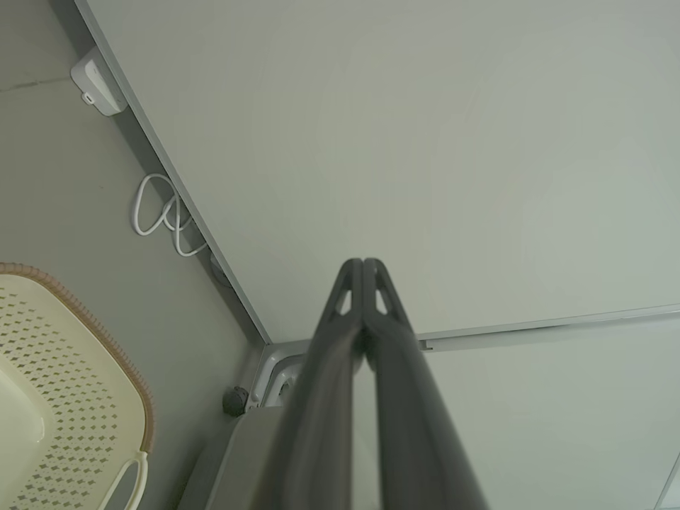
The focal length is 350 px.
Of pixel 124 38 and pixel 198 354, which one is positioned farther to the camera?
pixel 198 354

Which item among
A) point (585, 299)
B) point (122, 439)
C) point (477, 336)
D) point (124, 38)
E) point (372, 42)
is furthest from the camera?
point (477, 336)

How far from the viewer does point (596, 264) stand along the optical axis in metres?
0.697

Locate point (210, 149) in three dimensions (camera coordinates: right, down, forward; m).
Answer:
(-0.242, -0.198, 0.665)

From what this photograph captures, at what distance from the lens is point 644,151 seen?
21.74 inches

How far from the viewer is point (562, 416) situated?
98.9 cm

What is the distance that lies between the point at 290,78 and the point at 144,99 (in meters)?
0.268

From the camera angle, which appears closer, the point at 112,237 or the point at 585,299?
the point at 112,237

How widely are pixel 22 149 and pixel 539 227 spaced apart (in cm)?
87.8

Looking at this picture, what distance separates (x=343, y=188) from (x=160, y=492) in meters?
0.653

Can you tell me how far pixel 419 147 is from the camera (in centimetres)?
60.7

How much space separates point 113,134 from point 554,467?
1.620 meters

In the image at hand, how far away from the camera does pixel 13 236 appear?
0.488 meters

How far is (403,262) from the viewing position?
759 millimetres

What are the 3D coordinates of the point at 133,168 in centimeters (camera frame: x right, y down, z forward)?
(-40.3, -16.9, 70.3)

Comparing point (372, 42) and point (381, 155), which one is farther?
point (381, 155)

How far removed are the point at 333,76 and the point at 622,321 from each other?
0.849 metres

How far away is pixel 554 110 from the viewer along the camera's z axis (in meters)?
0.538

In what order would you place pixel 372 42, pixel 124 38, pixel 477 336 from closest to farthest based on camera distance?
pixel 372 42 < pixel 124 38 < pixel 477 336

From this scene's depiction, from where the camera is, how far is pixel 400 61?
53.2 cm

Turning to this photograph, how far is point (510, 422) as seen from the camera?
104.0cm

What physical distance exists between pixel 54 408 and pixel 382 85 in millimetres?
660

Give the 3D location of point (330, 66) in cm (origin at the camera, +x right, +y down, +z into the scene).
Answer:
(-1.5, -30.6, 55.1)
